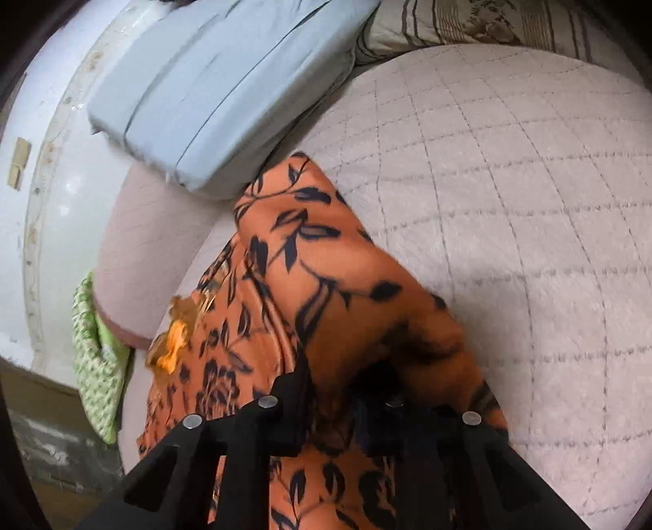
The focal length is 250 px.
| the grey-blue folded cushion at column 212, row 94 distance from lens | 0.21 m. |
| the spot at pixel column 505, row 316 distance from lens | 0.09 m. |
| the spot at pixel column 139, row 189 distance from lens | 0.35 m. |
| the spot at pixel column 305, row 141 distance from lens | 0.26 m. |
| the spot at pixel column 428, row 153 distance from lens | 0.15 m. |
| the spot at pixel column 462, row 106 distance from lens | 0.14 m. |
